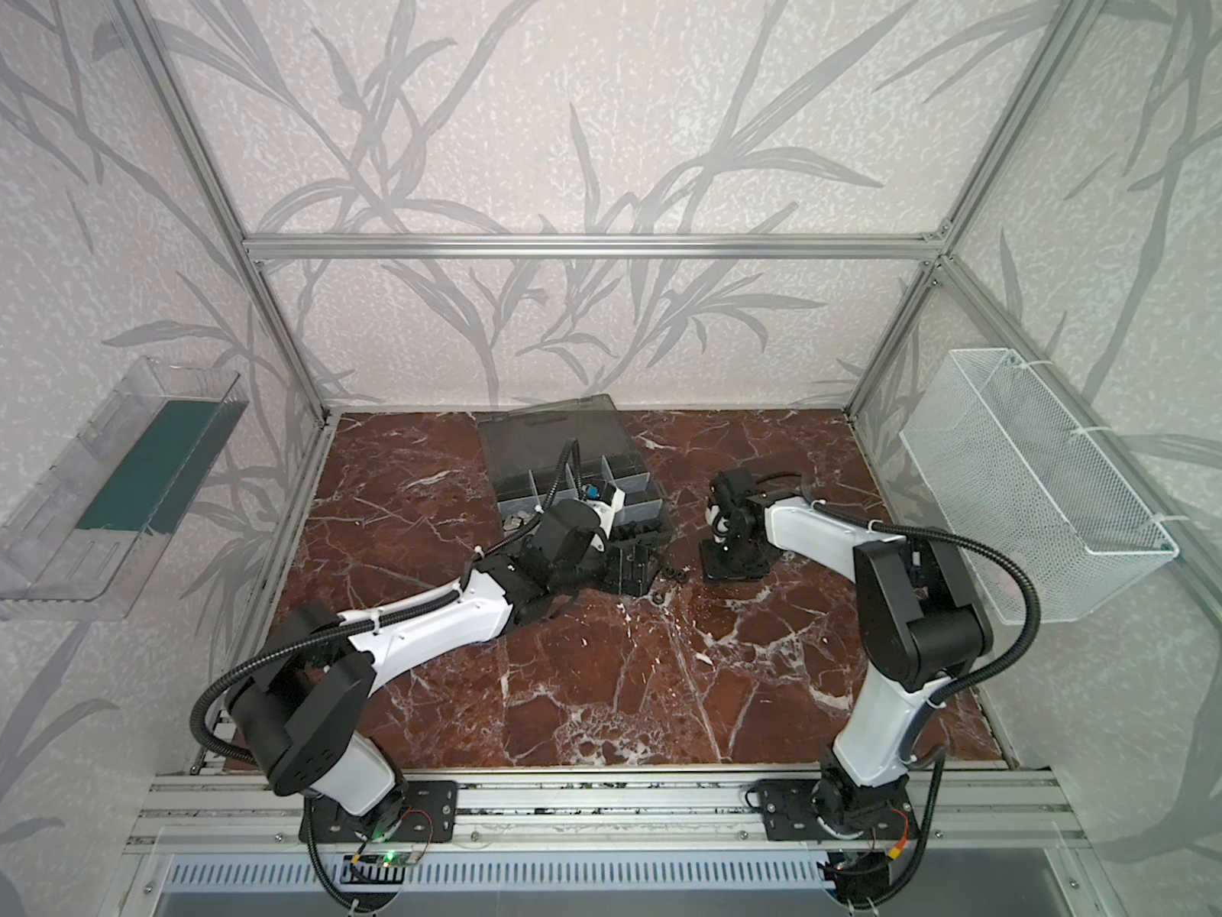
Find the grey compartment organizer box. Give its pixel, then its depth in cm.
(522, 474), 105.5 cm
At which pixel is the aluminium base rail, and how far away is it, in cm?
(962, 808), 76.8 cm
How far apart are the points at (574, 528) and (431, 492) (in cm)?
53.7
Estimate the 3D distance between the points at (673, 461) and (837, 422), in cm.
39.2
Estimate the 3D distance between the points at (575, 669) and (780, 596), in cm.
37.6
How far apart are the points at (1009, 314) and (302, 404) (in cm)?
130.5
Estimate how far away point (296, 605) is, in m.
0.953
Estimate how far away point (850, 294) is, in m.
1.073
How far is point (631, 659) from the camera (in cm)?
89.0
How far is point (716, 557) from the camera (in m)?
0.895
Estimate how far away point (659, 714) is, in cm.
83.8
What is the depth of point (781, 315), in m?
1.112
